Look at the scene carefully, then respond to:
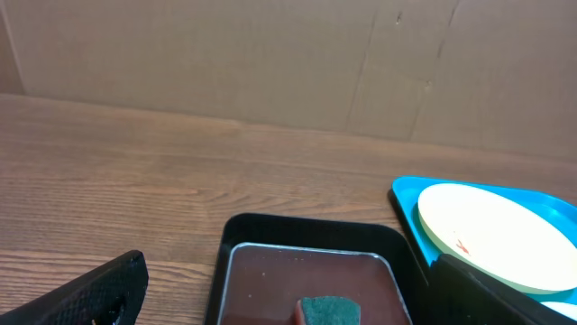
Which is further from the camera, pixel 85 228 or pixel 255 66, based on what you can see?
pixel 255 66

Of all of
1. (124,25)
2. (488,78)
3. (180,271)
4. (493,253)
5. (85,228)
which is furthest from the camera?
(488,78)

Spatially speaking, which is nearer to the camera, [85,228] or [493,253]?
[85,228]

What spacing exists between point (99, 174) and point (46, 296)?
38.9cm

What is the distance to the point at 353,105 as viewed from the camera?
0.612m

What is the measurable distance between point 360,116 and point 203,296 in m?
0.480

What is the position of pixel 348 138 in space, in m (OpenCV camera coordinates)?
(0.123, -0.052, 0.618)

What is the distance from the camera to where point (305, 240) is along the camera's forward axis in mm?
321

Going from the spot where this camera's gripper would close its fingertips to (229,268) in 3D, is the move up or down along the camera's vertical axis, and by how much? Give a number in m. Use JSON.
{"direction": "down", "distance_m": 0.070}

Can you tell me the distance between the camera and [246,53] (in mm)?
556

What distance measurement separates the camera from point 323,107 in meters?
0.613

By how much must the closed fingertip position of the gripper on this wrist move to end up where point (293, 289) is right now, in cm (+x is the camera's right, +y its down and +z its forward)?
(0.4, 8.7, 18.6)

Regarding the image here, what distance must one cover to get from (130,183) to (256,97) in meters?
0.302

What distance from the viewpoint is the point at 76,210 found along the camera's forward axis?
33.2 centimetres

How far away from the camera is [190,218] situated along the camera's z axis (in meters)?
0.348

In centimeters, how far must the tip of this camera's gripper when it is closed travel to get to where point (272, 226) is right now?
21.8

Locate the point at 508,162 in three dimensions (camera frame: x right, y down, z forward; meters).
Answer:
(0.473, -0.003, 0.629)

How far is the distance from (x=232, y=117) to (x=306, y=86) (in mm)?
168

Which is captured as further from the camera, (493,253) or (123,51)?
(123,51)

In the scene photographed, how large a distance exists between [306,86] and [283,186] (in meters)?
0.249

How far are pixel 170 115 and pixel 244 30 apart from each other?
0.741 ft

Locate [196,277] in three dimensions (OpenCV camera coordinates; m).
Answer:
(-0.089, 0.110, 0.280)

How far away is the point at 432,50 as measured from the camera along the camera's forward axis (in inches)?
22.08

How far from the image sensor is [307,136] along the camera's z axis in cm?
60.0

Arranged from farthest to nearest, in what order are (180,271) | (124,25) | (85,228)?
(124,25) → (85,228) → (180,271)

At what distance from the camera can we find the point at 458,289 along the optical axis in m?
0.081

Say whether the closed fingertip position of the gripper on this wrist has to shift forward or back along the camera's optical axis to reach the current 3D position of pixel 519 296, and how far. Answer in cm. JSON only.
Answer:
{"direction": "back", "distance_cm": 3.0}
